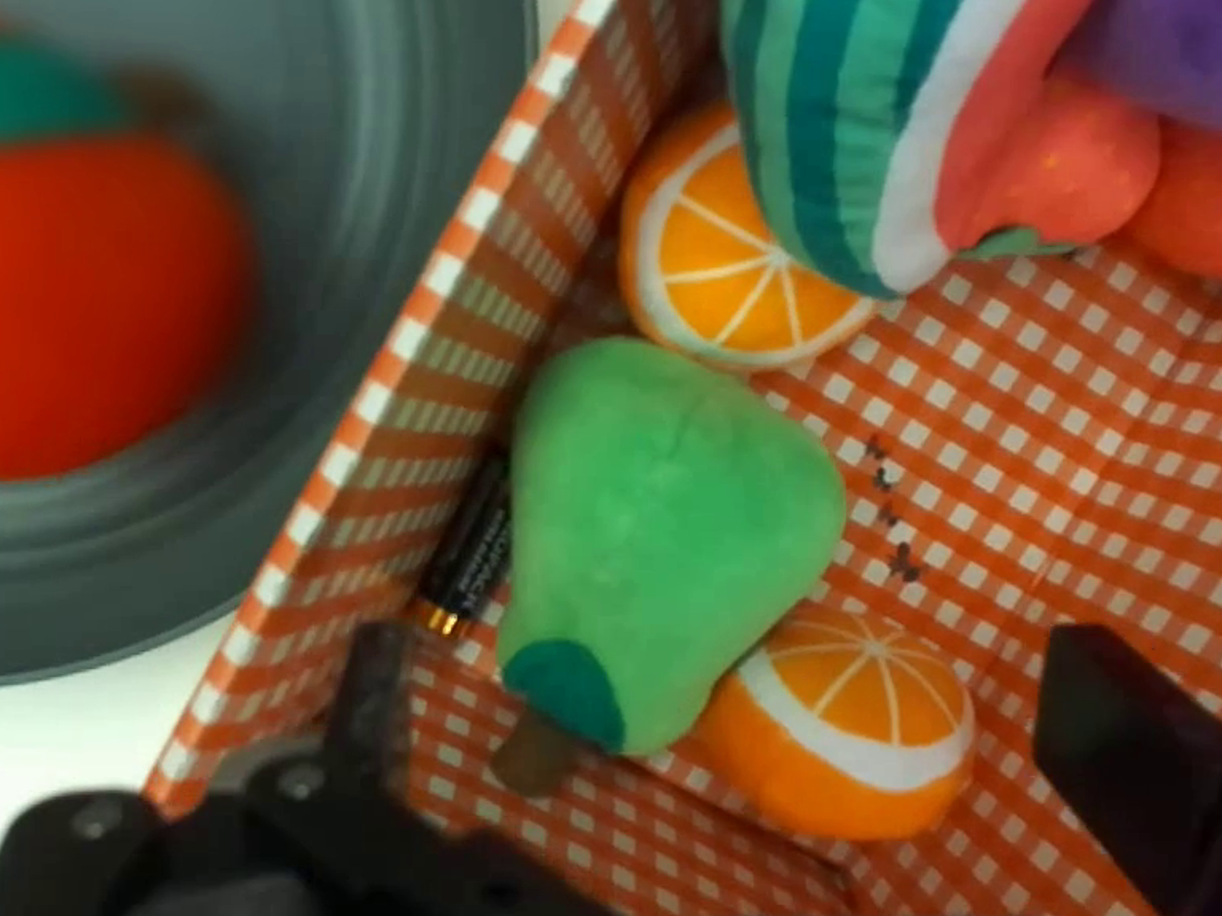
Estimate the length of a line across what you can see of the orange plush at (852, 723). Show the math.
Real size ≈ 4.9 cm
Endpoints: (771, 820), (921, 643)
Size in the image = sqrt((921 - 771)^2 + (820 - 643)^2) = 232 px
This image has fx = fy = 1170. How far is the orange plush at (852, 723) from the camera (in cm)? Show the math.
Distance = focal length * real size / size in the image = 1170 * 4.9 / 232 = 24.7 cm
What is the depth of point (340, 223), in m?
0.257
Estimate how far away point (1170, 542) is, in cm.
25.0
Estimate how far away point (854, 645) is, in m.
0.246
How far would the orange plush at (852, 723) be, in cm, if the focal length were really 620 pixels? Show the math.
Distance = focal length * real size / size in the image = 620 * 4.9 / 232 = 13.1 cm
